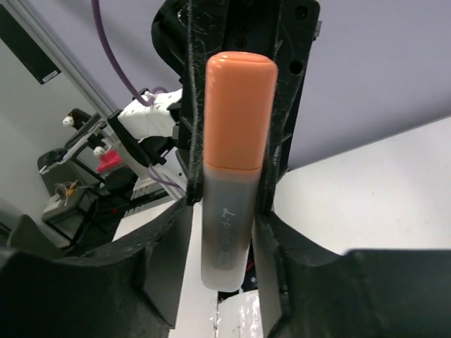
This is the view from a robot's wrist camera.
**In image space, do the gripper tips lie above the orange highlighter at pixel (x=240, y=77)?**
No.

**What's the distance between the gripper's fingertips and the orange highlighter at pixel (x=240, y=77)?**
7.5 centimetres away.

